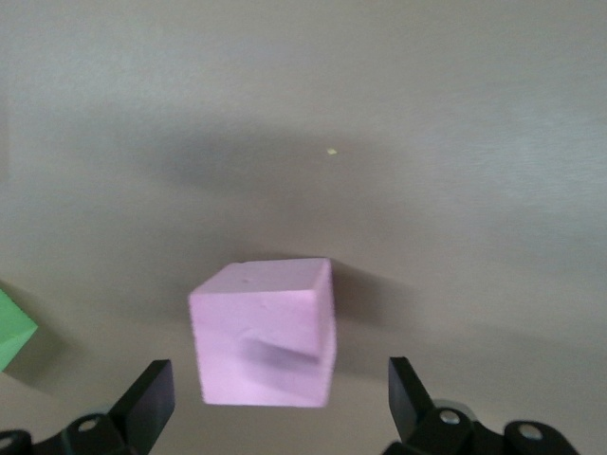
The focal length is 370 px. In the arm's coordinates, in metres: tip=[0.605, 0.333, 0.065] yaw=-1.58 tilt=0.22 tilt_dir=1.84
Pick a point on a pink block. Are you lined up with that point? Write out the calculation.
Pink block: pixel (262, 315)
Where the gripper would land: (285, 353)
Error right in the image ~ -0.011 m
Error up in the image ~ 0.018 m
Image right, in the arm's axes = (cos(yaw), sin(yaw)) = (cos(-1.58), sin(-1.58)) = (-0.009, -1.000)
Image up, in the arm's axes = (-sin(yaw), cos(yaw)) = (1.000, -0.009)
Move = error right * image right + error up * image up = -0.011 * (-0.009, -1.000) + 0.018 * (1.000, -0.009) = (0.018, 0.011) m
Goal = tip + move = (0.605, 0.333) + (0.018, 0.011) = (0.623, 0.344) m
Length of the move = sqrt(0.018**2 + 0.011**2) = 0.021 m
Lined up (within 0.02 m)? 0.021 >= 0.02, so no
